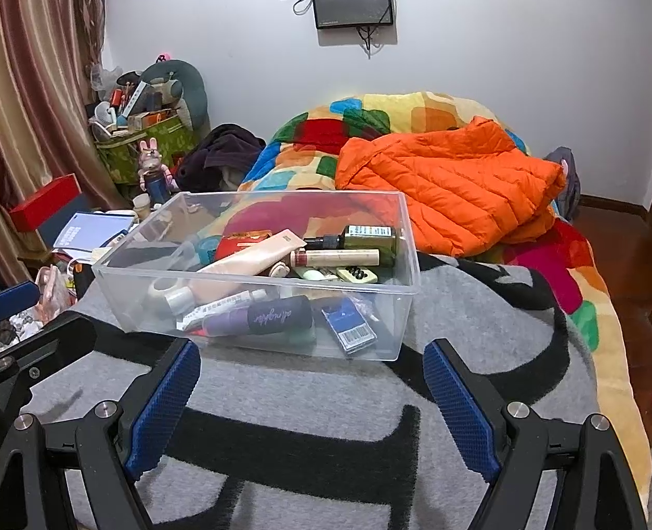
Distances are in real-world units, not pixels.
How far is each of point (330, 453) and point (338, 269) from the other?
0.173 metres

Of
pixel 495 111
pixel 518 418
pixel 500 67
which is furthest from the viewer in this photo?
pixel 495 111

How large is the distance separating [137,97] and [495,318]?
2044 mm

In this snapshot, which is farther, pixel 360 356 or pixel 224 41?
pixel 224 41

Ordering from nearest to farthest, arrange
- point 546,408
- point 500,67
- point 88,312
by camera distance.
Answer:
point 546,408, point 88,312, point 500,67

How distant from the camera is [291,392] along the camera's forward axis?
0.694ft

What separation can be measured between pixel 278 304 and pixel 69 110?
2.007 m

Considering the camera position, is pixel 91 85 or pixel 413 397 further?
pixel 91 85

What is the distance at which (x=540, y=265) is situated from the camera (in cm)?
48.3

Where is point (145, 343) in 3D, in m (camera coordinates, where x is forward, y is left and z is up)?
(0.250, 0.161, -0.071)

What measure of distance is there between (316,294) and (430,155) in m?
0.525

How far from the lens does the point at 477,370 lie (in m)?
0.217

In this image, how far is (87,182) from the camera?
4.812 feet

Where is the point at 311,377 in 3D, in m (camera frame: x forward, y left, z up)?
(0.221, 0.010, -0.081)

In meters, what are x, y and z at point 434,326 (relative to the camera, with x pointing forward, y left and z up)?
(0.257, -0.092, -0.052)

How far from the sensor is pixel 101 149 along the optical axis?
1532 millimetres

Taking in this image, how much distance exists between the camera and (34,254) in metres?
0.806

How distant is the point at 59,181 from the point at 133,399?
126.1 centimetres

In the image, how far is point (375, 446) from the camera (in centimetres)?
17.4

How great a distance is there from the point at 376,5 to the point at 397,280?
1.568 m

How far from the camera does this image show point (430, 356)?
109 mm

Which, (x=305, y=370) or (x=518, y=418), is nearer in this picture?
(x=518, y=418)

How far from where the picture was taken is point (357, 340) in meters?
0.221
